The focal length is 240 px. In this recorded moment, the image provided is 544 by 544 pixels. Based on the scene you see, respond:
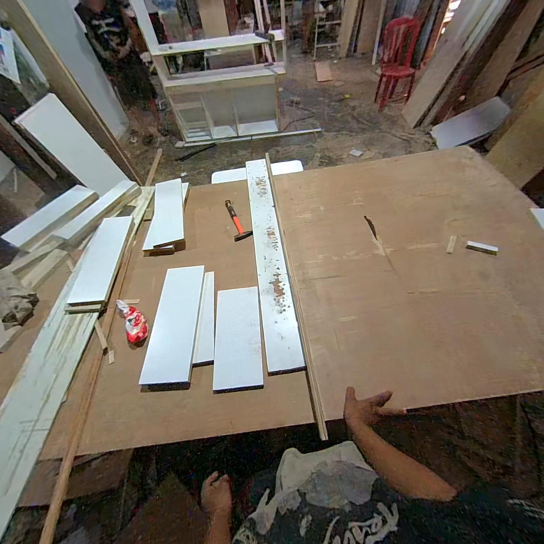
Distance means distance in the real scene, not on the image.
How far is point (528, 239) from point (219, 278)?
49.51 inches

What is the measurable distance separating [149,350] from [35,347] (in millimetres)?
465

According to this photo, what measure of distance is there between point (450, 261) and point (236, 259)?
0.908 meters

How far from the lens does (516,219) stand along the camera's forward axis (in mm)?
1001

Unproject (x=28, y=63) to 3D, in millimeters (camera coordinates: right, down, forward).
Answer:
(-1306, -1116, 1278)

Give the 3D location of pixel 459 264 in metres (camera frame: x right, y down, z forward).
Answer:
(0.771, -0.033, 0.979)

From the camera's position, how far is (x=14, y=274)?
107.2 centimetres

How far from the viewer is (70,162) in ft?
4.751

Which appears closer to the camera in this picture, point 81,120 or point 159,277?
point 159,277

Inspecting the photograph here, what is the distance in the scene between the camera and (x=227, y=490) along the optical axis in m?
0.672

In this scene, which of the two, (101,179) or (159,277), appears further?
(101,179)

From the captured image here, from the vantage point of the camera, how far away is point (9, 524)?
65.1 centimetres

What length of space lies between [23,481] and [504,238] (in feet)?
6.008

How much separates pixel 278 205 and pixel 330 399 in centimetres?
83.8

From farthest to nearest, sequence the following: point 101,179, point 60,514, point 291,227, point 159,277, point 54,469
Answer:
point 101,179 → point 291,227 → point 159,277 → point 54,469 → point 60,514

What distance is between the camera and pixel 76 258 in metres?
1.120

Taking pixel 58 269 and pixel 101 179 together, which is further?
pixel 101 179

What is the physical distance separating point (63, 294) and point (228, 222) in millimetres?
763

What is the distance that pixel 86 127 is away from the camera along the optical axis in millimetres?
1662

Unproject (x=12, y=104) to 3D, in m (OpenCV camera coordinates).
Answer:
(-1.292, -0.834, 1.191)

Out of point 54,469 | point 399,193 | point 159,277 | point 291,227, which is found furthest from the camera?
point 399,193

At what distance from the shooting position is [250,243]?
1107 millimetres

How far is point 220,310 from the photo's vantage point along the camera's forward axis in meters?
0.910
